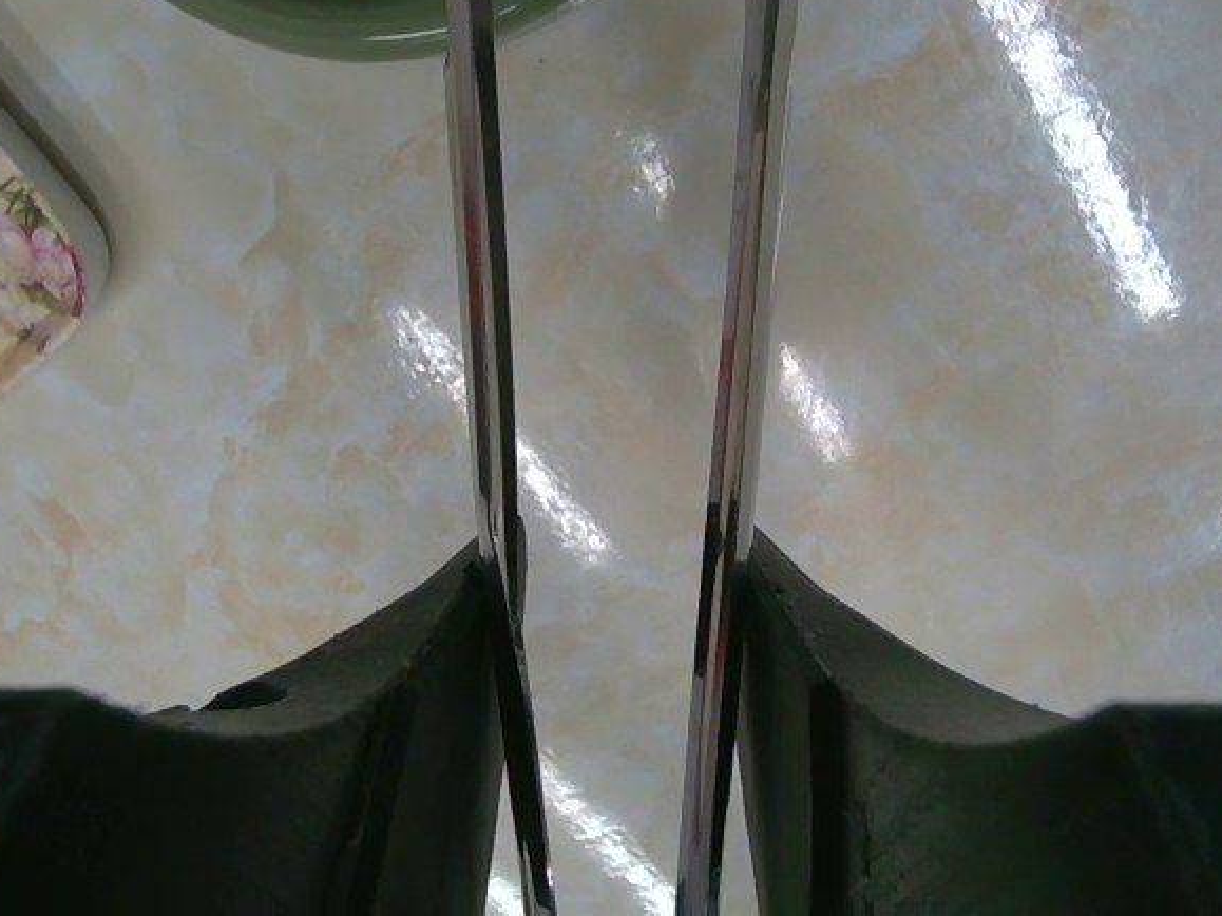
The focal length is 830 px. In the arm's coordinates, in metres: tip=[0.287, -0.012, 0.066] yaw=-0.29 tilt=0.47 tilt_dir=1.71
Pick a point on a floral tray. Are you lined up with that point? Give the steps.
Floral tray: pixel (36, 241)
Where the gripper would land: (675, 403)
Gap right in the picture ≈ -0.164 m
Gap up in the picture ≈ 0.032 m
Picture right, in the arm's axes = (cos(yaw), sin(yaw)) = (cos(-0.29), sin(-0.29)) = (0.958, -0.286)
Picture up, in the arm's axes = (-sin(yaw), cos(yaw)) = (0.286, 0.958)
Move = gap right × picture right + gap up × picture up = -0.164 × (0.958, -0.286) + 0.032 × (0.286, 0.958) = (-0.148, 0.078) m
Target = tip + move = (0.287, -0.012) + (-0.148, 0.078) = (0.139, 0.066) m
Distance to move = √((-0.148)² + 0.078²) = 0.167 m
Lined up (within 0.02 m)? 0.167 ≥ 0.02, so no
